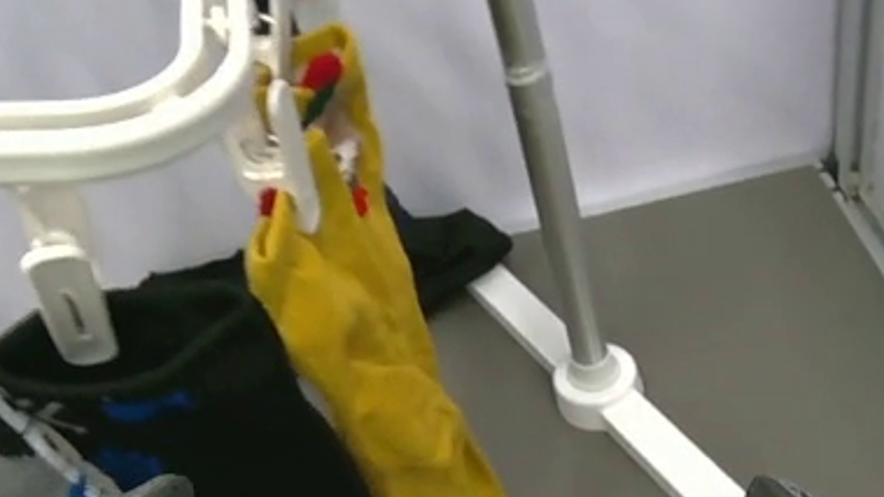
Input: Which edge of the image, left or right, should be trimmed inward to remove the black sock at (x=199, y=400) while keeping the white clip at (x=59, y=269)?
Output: right
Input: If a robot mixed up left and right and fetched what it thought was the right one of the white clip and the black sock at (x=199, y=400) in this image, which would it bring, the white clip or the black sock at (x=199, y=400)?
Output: the white clip
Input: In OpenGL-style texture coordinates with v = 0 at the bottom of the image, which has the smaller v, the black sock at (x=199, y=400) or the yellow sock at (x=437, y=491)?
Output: the yellow sock
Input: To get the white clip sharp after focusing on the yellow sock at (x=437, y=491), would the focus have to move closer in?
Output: yes
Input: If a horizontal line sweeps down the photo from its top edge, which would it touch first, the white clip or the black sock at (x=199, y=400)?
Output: the white clip
